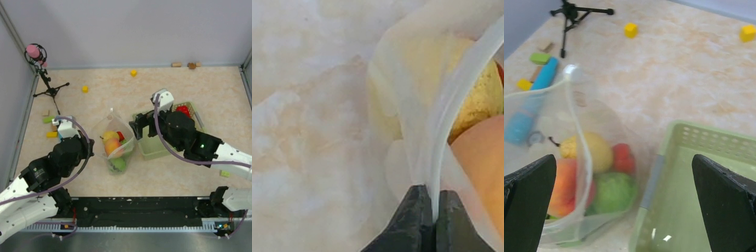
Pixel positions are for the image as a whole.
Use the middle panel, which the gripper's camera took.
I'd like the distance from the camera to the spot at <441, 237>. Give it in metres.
Close to 0.106 metres.
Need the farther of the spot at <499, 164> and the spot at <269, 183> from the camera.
That would be the spot at <269, 183>.
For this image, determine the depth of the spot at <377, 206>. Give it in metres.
I'd say 0.343 metres.
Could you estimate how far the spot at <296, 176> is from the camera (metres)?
0.333 metres from the camera.
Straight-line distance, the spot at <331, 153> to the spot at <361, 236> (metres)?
My estimate is 0.057 metres.
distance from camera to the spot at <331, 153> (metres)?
Roughly 0.342 metres.
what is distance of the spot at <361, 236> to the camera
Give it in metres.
Its depth is about 0.336 metres.
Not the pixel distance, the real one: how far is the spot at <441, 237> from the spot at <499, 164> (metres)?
roughly 0.109 metres
